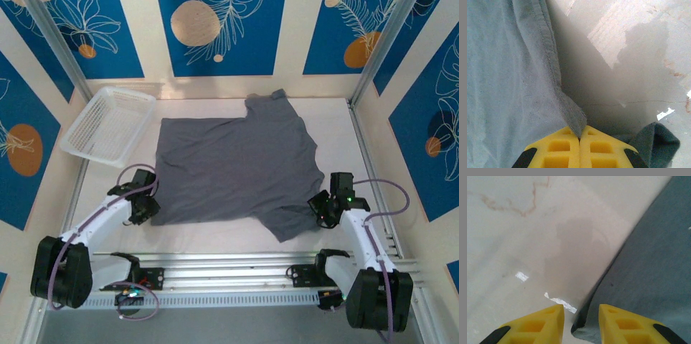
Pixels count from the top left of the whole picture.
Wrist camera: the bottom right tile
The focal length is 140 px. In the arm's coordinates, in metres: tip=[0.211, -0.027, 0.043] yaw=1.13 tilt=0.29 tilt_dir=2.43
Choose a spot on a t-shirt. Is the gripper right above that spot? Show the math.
T-shirt: at (649, 281)
Spot straight below the gripper: (578, 294)
Error right in the picture ~ 0.062 m
Error up in the picture ~ 0.010 m
Picture right, in the arm's axes = (cos(yaw), sin(yaw)) = (cos(1.13), sin(1.13)) = (0.427, 0.904)
Picture up, in the arm's axes = (-sin(yaw), cos(yaw)) = (-0.904, 0.427)
Move = error right * picture right + error up * picture up = 0.062 * (0.427, 0.904) + 0.010 * (-0.904, 0.427) = (0.017, 0.060) m
Target = tip + move = (0.211, -0.027) + (0.017, 0.060) = (0.228, 0.033) m
Distance to move = sqrt(0.017**2 + 0.060**2) = 0.062 m
Lined up (within 0.02 m)? 0.062 >= 0.02, so no
